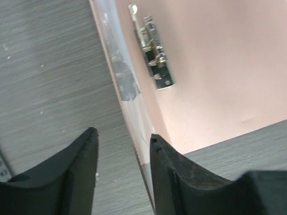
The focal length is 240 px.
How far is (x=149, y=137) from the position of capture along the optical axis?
0.37 metres

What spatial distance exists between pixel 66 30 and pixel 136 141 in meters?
0.21

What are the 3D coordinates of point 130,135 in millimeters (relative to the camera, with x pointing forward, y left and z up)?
(367, 21, -44)

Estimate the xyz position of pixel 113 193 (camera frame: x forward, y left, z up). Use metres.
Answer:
(0.366, 0.047, -0.134)

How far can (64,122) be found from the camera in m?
0.36

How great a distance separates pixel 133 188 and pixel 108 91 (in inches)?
6.17

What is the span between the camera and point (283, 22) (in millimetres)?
375

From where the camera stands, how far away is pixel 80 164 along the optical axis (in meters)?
0.09

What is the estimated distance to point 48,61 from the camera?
36.4 cm

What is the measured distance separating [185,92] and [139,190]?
0.551 ft

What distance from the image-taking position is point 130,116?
365 millimetres

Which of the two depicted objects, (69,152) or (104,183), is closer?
(69,152)

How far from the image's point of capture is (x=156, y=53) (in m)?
0.36

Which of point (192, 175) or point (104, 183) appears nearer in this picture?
point (192, 175)

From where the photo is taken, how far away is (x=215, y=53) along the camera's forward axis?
0.37 m

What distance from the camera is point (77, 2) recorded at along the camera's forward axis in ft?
1.20

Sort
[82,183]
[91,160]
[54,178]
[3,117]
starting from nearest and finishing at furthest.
[54,178] < [82,183] < [91,160] < [3,117]

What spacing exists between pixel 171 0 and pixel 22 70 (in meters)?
0.26

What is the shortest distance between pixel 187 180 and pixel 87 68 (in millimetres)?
319

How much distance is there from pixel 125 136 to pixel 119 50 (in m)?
0.13

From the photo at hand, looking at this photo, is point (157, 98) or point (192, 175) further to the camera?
point (157, 98)

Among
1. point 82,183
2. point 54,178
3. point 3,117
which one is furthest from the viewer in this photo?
point 3,117

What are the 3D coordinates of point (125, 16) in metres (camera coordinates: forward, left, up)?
(0.368, 0.029, 0.142)
